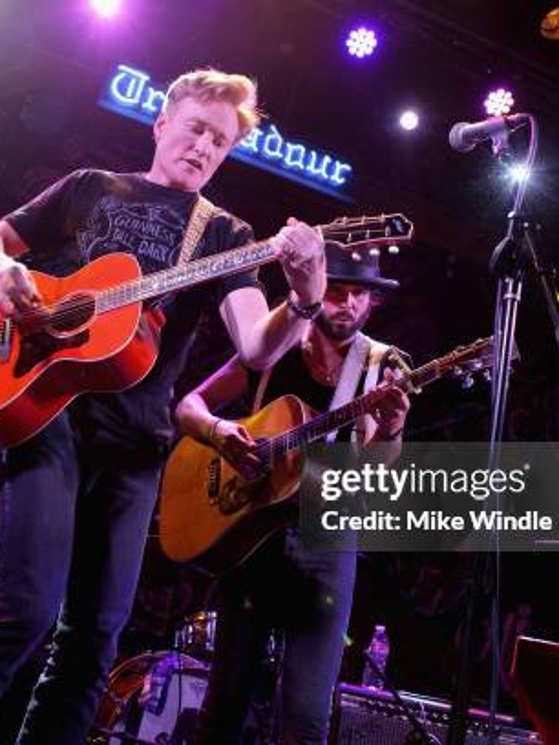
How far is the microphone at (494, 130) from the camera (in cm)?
320.9
